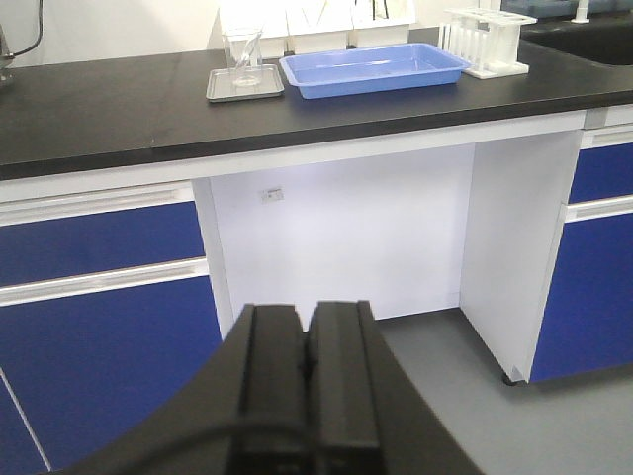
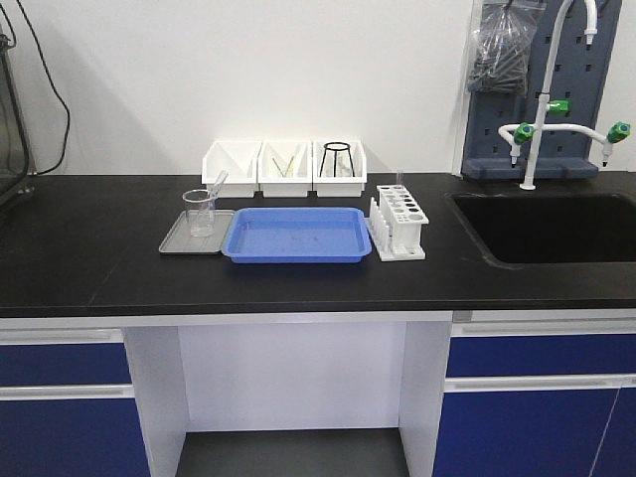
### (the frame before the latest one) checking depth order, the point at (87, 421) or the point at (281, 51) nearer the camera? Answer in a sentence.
Depth-wise, of the point at (87, 421) and the point at (281, 51), the nearer is the point at (87, 421).

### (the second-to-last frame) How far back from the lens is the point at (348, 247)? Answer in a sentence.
The camera's distance to the point at (348, 247) comes out to 1.31 metres.

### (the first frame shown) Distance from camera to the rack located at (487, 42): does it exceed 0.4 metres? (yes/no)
yes

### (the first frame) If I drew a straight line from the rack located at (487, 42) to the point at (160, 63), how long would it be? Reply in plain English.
Straight-line distance, the rack located at (487, 42) to the point at (160, 63): 0.76 metres.

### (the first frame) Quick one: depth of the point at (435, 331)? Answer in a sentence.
The camera sees the point at (435, 331) at a depth of 1.40 metres.

